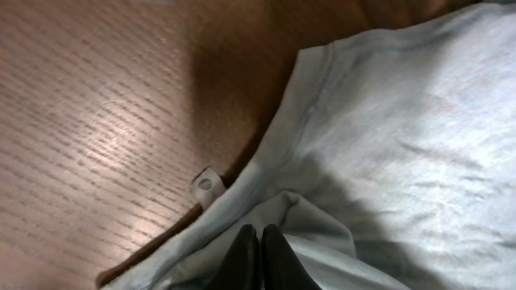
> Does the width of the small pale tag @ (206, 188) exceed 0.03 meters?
no
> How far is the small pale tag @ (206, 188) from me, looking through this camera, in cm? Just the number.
13.0
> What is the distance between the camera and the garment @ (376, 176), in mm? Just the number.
143
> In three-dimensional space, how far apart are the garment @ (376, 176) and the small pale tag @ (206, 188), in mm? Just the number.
92
